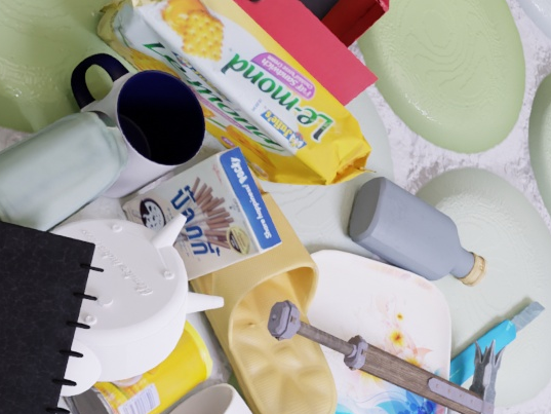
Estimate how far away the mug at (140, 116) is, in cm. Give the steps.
Edge pixels: (99, 53), (140, 188)
Actual span ≈ 11.5 cm
Apparent span = √((140 − 99)² + (188 − 53)²) = 141 px
Focal length ≈ 940 px
Distance = focal length × actual span / apparent span = 940 × 11.5 / 141 = 76.7 cm
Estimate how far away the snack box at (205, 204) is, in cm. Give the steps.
Edge pixels: (127, 218), (246, 162)
Actual span ≈ 10.6 cm
Apparent span = √((246 − 127)² + (218 − 162)²) = 132 px
Distance = focal length × actual span / apparent span = 940 × 10.6 / 132 = 75.5 cm
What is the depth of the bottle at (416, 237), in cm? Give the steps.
Edge pixels: (353, 199), (481, 277)
Actual span ≈ 15.4 cm
Apparent span = √((481 − 353)² + (277 − 199)²) = 150 px
Distance = focal length × actual span / apparent span = 940 × 15.4 / 150 = 96.5 cm
